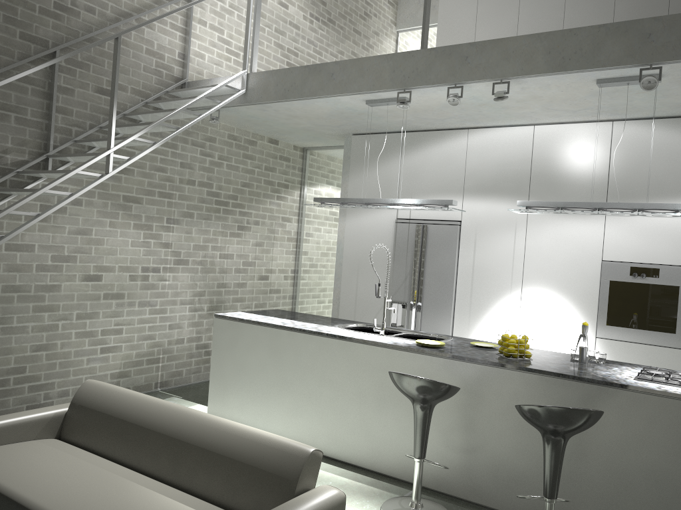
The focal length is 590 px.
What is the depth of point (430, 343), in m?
4.375
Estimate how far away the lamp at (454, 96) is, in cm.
458.0
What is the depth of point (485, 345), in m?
4.564
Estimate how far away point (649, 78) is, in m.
3.775
